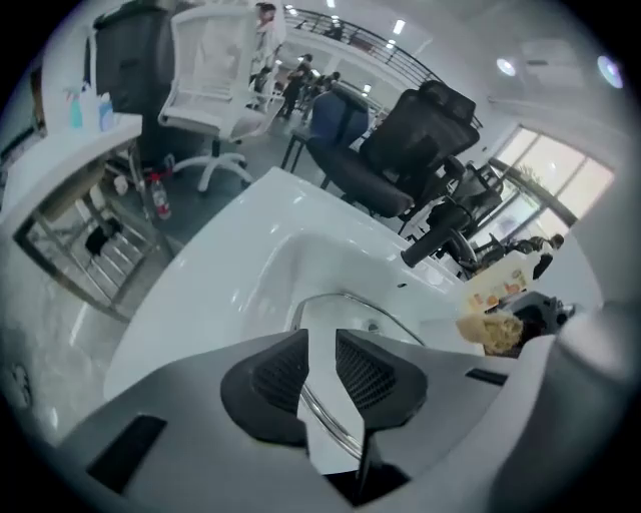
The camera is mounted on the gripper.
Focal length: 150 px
Where along the depth axis is the spot at pixel (323, 309), counting from the camera, in centimeters?
28.5 centimetres, roughly.
What is the distance between the camera and the spot at pixel (430, 305), in centimeters?
Roughly 31.5 centimetres from the viewpoint.
nearer the camera? the spot at pixel (264, 263) or the spot at pixel (349, 269)
The spot at pixel (264, 263) sits closer.
